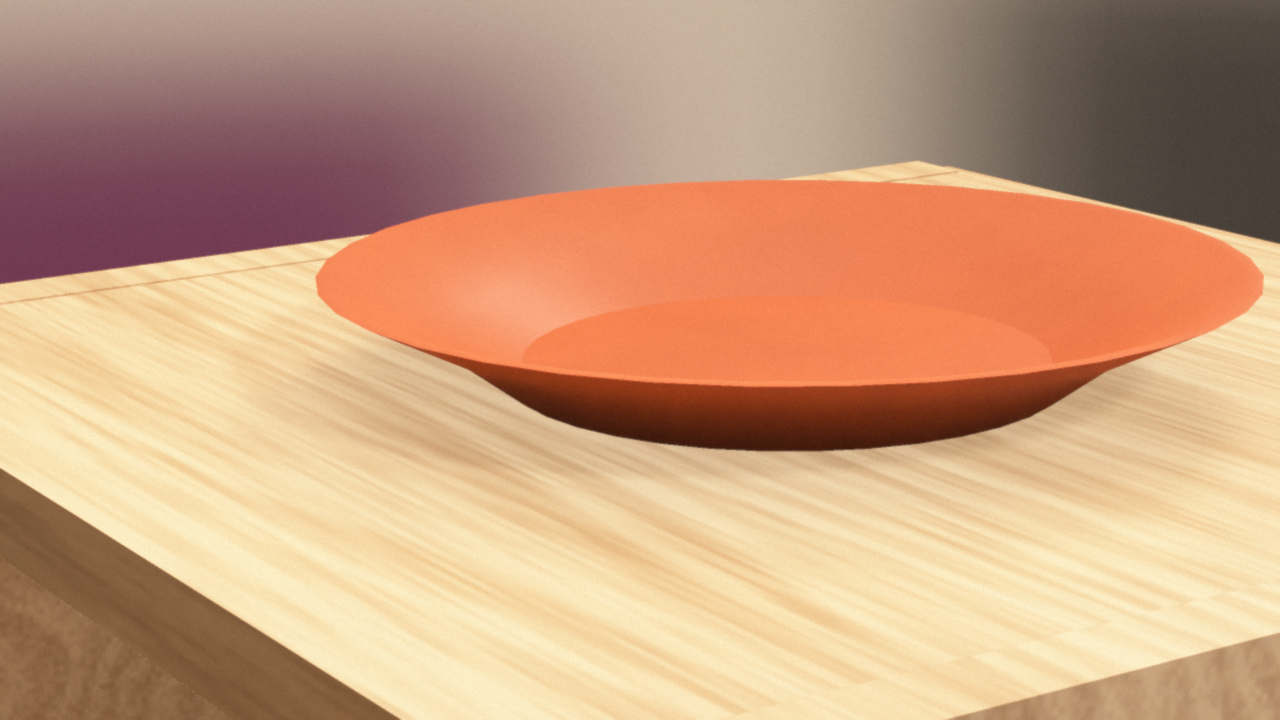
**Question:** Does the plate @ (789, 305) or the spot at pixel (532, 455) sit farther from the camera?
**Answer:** plate @ (789, 305)

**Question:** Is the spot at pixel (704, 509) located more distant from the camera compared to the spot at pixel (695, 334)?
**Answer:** no

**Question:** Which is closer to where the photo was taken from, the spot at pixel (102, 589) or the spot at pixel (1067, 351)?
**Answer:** spot at pixel (102, 589)

